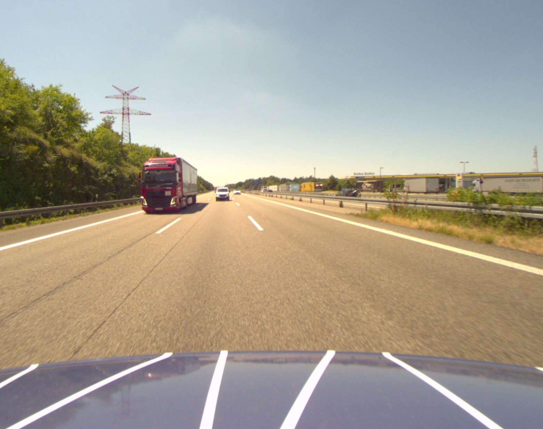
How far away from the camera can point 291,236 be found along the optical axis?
1077cm

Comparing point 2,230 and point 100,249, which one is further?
point 2,230

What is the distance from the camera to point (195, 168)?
3375 centimetres

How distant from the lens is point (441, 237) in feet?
33.3

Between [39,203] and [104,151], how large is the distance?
17587mm

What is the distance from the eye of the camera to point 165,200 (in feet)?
66.5

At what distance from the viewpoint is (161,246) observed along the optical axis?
895cm

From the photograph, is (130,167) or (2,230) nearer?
(2,230)

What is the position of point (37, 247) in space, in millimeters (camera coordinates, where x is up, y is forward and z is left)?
(-1047, 8799, 7262)

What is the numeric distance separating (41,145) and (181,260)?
21185 mm

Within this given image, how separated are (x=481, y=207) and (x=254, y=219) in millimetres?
9209

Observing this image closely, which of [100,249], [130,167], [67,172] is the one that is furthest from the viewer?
[130,167]

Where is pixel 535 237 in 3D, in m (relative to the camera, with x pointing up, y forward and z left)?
(-0.54, 9.44, -6.67)

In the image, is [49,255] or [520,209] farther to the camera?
[520,209]

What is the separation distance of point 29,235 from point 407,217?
1537 cm

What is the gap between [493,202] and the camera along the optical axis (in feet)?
35.5

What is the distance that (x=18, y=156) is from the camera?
1744 centimetres

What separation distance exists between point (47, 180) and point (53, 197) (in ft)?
4.16

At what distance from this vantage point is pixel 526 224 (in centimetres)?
1019

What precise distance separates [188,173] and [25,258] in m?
20.0

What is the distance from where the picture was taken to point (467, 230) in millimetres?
10645

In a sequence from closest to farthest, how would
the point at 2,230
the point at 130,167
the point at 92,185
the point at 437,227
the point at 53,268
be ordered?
1. the point at 53,268
2. the point at 437,227
3. the point at 2,230
4. the point at 92,185
5. the point at 130,167

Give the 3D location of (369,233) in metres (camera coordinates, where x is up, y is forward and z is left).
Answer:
(-0.60, 11.20, -3.08)
